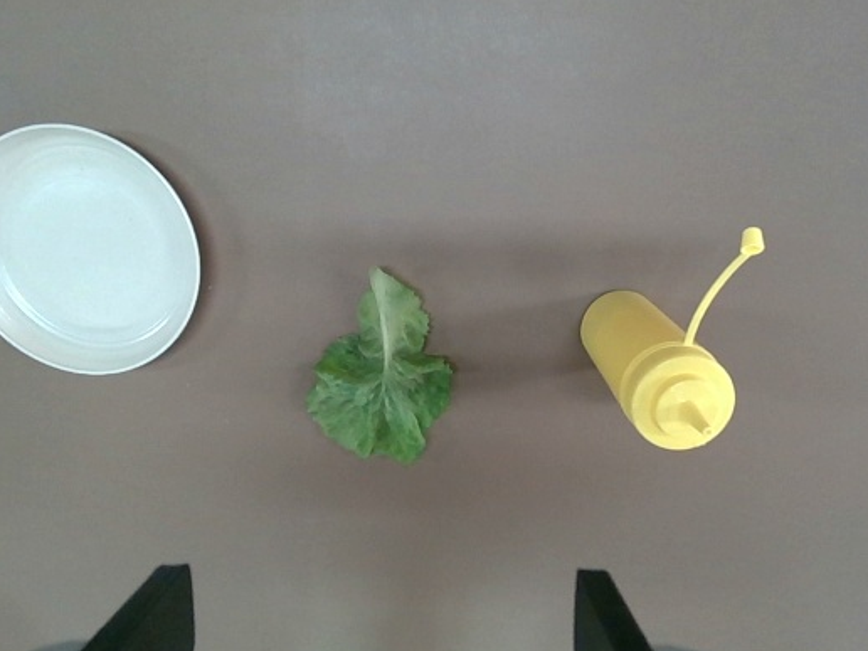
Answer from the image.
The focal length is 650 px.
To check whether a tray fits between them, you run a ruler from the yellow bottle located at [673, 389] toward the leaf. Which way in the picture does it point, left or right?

left

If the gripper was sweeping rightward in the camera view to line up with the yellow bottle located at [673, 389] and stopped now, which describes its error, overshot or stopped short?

stopped short

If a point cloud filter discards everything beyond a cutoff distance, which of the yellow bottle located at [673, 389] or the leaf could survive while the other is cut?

the yellow bottle

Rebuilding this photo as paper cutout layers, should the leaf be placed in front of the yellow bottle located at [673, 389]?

no

